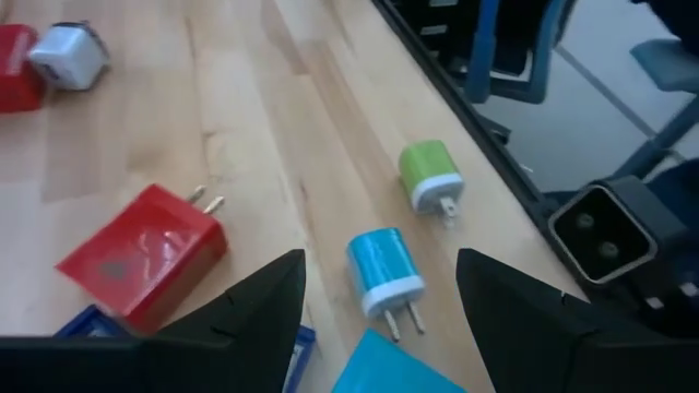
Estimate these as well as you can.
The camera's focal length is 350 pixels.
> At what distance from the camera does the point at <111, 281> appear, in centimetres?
14.8 cm
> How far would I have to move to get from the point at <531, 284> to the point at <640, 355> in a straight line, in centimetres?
3.2 cm
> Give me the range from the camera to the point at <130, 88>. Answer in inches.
9.8 in
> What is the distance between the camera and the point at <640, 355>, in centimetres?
4.8 cm
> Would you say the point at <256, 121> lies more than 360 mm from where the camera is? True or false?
False
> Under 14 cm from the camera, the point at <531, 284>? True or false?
True
